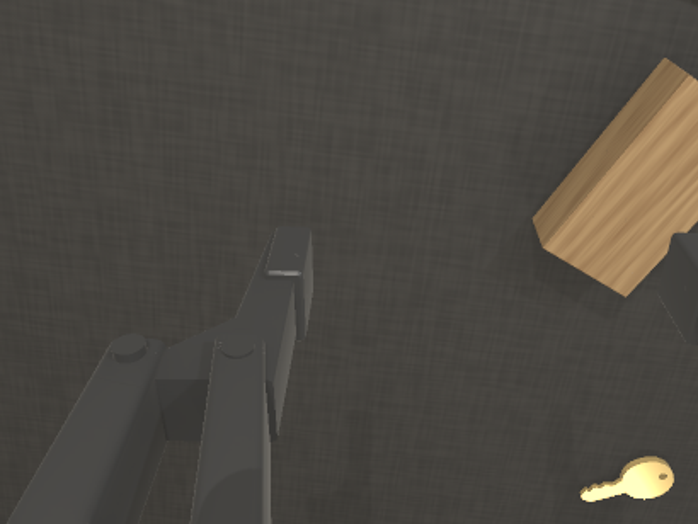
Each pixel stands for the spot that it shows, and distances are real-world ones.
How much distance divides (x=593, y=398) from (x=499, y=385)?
0.04 metres

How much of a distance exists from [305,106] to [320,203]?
0.129ft

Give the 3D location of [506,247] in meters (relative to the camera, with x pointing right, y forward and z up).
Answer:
(0.063, 0.277, 0.006)

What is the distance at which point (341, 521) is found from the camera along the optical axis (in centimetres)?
36.3

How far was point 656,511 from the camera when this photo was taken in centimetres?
34.7

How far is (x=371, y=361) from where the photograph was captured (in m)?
0.31

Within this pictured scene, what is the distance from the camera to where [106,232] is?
286mm

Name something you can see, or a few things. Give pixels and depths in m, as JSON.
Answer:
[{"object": "key", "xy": [635, 480], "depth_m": 0.333}, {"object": "block", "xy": [649, 177], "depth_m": 0.232}]

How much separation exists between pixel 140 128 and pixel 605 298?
0.20m

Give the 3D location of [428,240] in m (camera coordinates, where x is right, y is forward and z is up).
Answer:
(0.032, 0.278, 0.009)

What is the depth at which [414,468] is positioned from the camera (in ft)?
1.12

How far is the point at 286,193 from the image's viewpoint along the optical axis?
27.1 centimetres

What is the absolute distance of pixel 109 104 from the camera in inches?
10.15

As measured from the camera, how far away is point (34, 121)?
0.864 feet
